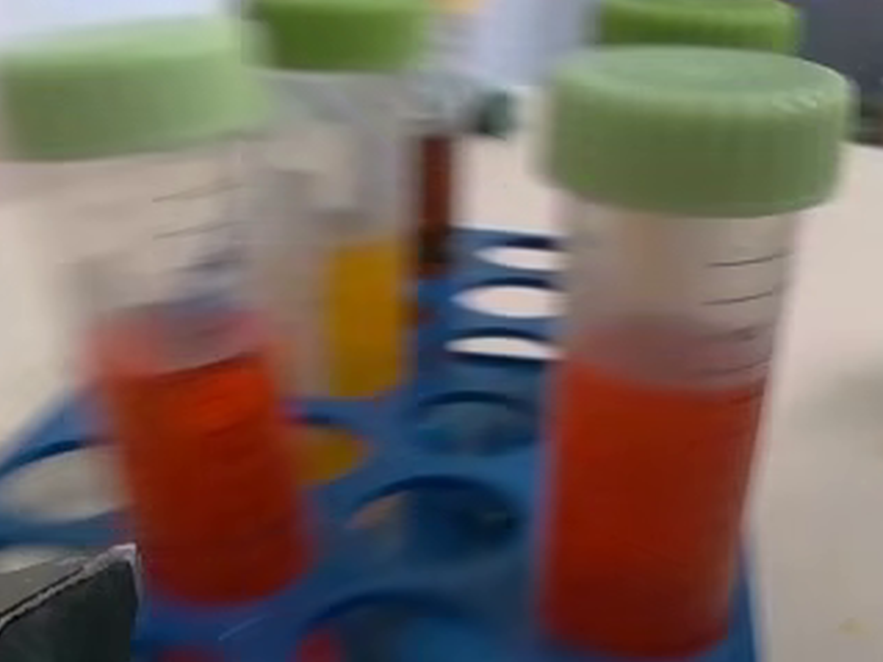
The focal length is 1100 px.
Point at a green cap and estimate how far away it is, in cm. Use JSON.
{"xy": [679, 131], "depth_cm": 11.4}
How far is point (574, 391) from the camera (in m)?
0.139
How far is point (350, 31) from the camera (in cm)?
18.3
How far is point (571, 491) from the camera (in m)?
0.145
